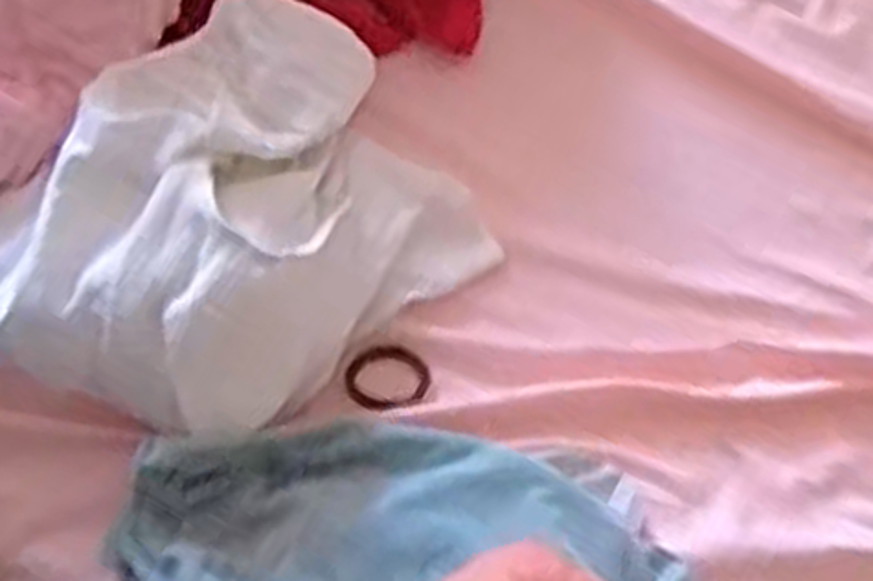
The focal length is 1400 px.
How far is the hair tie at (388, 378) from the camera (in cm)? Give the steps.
Edges: (343, 377), (431, 377)
True span ~ 4.8 cm
Span in pixels = 431 - 343 = 88 px
Depth = focal length * true span / span in pixels = 1400 * 4.8 / 88 = 76.4 cm
